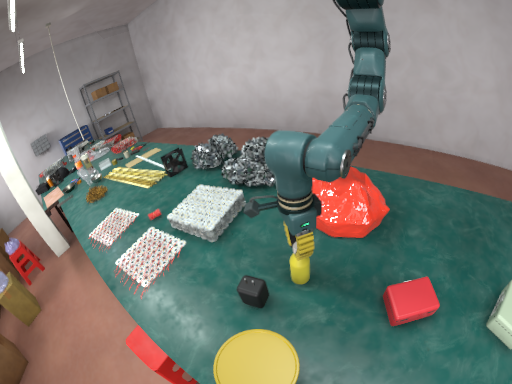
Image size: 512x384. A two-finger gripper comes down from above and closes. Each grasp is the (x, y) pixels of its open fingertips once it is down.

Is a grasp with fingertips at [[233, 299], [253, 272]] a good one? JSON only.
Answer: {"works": true}

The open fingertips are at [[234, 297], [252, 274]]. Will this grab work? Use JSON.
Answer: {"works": true}

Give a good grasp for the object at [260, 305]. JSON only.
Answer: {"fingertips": [[239, 279], [269, 288]]}

